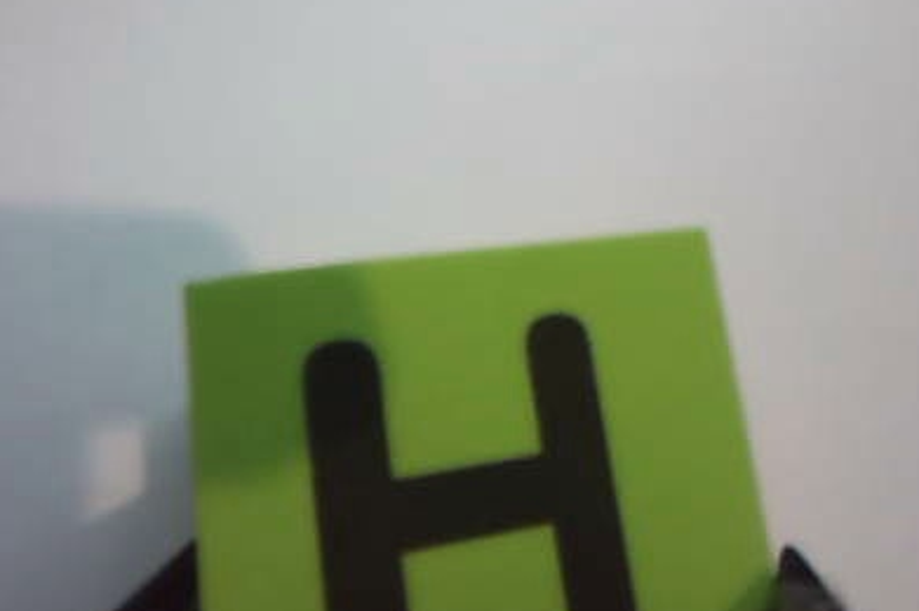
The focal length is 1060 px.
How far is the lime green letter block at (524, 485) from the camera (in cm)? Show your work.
Actual span: about 4.7 cm
Endpoints: (199, 501), (750, 474)
Span in the image = sqrt((750 - 199)^2 + (501 - 474)^2) = 552 px
Distance = focal length * actual span / span in the image = 1060 * 4.7 / 552 = 9.0 cm
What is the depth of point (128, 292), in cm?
13.9
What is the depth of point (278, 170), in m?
0.15
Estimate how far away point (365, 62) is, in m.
0.15
